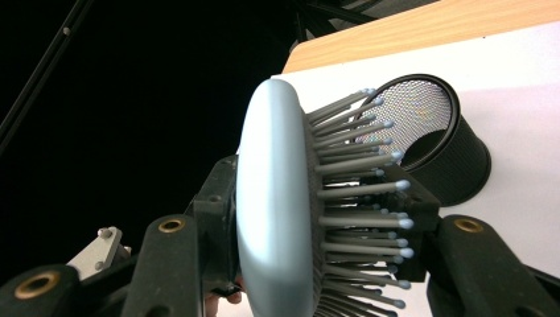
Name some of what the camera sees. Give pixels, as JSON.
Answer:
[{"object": "bristles", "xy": [363, 188]}]

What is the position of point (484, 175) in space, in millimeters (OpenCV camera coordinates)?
(181, 15, 253)

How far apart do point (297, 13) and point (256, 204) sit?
1.574m

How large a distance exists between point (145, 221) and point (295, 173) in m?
1.269

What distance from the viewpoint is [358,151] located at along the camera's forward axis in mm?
86

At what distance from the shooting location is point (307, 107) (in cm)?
49.4

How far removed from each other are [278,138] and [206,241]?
32 millimetres

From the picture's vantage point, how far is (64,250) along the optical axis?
0.998 m

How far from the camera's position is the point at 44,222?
3.114 feet

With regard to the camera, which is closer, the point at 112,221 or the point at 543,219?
the point at 543,219

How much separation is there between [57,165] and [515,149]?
1.182 m

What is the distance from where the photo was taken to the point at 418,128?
29.7cm

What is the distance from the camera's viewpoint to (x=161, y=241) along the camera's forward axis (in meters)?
0.064

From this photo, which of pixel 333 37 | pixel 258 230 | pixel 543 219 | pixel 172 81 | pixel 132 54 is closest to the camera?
pixel 258 230

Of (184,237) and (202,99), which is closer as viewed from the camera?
(184,237)

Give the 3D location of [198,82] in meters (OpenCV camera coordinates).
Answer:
(-0.357, -0.333, 1.270)

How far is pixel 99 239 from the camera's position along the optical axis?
5.97 inches

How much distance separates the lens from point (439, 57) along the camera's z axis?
344 millimetres
